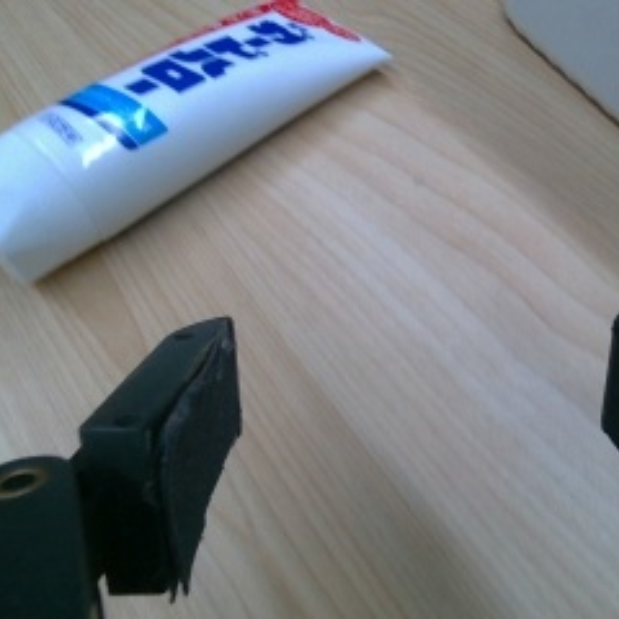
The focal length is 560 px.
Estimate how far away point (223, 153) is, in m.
0.187
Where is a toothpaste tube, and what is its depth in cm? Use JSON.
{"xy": [88, 163], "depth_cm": 16.0}
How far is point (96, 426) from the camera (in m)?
0.064
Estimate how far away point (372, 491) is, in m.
0.152
